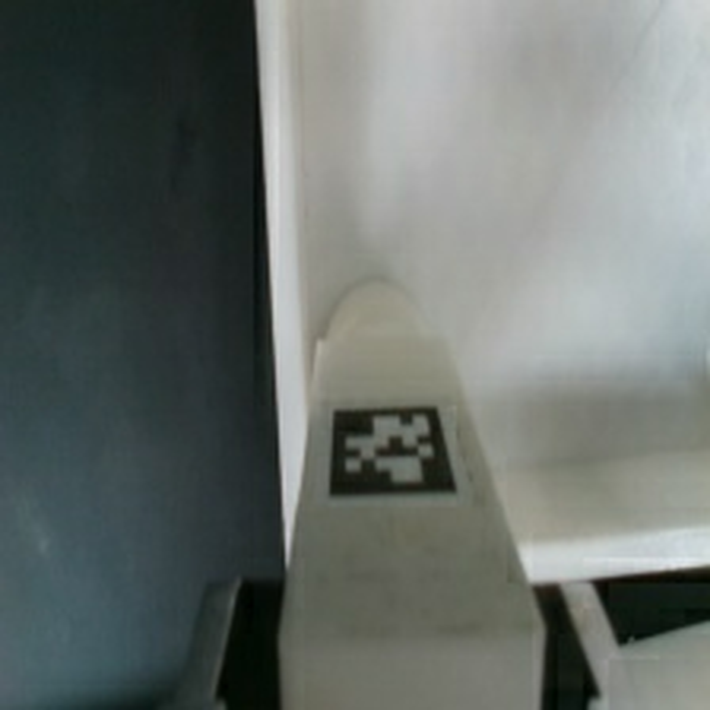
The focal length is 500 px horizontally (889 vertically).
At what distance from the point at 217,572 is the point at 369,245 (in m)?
0.08

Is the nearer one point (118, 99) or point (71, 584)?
point (118, 99)

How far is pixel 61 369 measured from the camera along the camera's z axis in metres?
0.15

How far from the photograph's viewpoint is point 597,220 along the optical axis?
14.7cm

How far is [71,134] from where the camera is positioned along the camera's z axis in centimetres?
13.9

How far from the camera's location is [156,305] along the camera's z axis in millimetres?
148

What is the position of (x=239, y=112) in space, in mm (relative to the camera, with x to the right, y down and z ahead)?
(-34, -37, 140)

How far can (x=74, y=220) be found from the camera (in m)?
0.14

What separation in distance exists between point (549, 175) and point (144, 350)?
4.82 inches

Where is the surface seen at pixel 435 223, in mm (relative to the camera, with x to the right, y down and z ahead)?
(22, -21, 145)

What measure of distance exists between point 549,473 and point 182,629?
0.12m

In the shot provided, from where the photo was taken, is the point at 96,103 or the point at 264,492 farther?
the point at 264,492

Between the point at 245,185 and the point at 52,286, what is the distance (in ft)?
0.19

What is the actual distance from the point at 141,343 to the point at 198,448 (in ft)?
0.08

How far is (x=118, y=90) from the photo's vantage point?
0.451ft

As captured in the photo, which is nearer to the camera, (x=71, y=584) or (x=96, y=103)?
(x=96, y=103)

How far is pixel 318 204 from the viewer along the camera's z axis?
0.470 feet

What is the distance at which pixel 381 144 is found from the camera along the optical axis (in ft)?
0.46

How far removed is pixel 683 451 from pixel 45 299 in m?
0.20

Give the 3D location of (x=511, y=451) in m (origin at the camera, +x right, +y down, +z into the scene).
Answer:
(0.048, 0.018, 0.158)

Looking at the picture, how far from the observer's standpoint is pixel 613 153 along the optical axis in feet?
0.47
